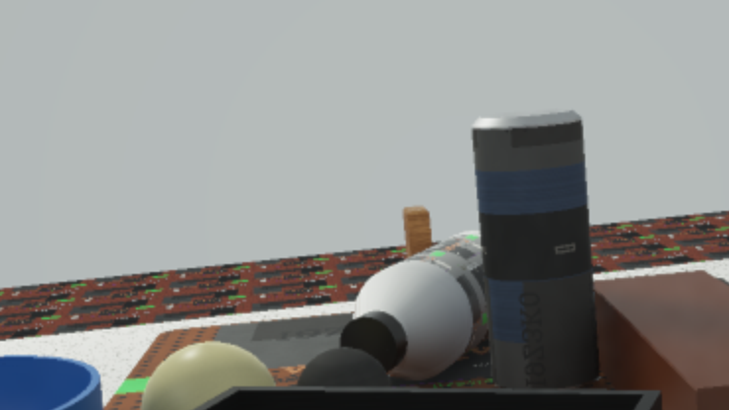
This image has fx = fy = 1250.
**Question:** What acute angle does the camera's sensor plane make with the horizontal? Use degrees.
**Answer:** Roughly 83°

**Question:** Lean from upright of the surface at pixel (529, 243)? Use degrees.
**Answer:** Roughly 0°

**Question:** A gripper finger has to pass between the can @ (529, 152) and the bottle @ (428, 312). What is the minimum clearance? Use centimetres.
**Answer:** Roughly 1.6 centimetres

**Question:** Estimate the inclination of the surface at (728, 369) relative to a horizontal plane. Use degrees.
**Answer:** Roughly 0°

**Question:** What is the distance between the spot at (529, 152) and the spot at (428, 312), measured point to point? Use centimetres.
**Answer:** Roughly 10.0 centimetres

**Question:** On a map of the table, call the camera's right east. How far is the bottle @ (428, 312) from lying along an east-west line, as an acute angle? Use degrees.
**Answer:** Roughly 65°

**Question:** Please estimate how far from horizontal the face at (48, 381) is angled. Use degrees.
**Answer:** Roughly 86°

